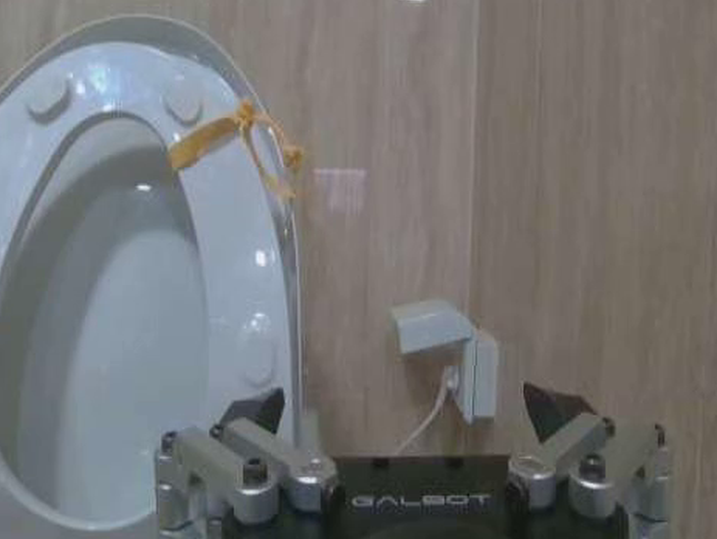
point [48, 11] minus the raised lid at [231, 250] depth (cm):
29.9
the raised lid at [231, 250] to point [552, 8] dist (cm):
43.9
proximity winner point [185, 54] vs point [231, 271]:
point [231, 271]
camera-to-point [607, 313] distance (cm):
46.0
